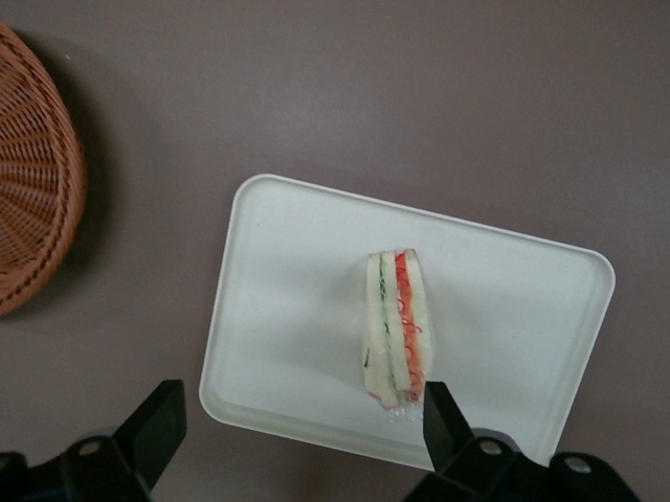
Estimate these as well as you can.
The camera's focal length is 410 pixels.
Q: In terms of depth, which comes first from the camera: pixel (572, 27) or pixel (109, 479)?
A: Pixel (109, 479)
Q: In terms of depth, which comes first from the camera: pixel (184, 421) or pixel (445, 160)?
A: Pixel (184, 421)
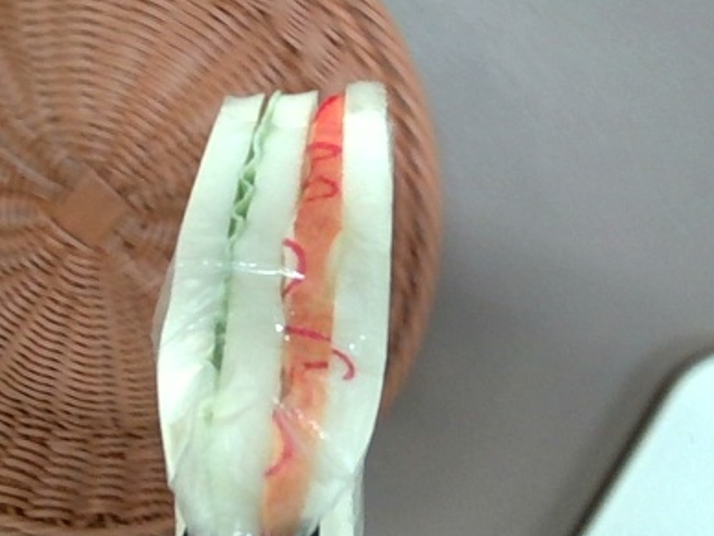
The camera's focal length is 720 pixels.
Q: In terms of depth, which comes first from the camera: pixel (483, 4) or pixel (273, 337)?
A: Pixel (273, 337)
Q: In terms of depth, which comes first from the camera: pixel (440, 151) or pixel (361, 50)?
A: Pixel (361, 50)
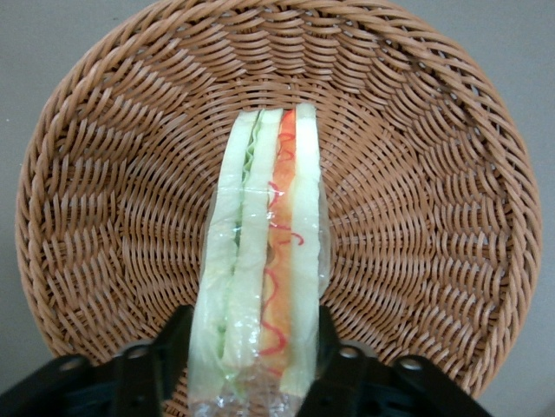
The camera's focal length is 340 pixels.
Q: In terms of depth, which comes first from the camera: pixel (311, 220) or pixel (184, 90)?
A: Pixel (311, 220)
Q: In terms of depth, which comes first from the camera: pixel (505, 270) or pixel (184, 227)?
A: Pixel (505, 270)
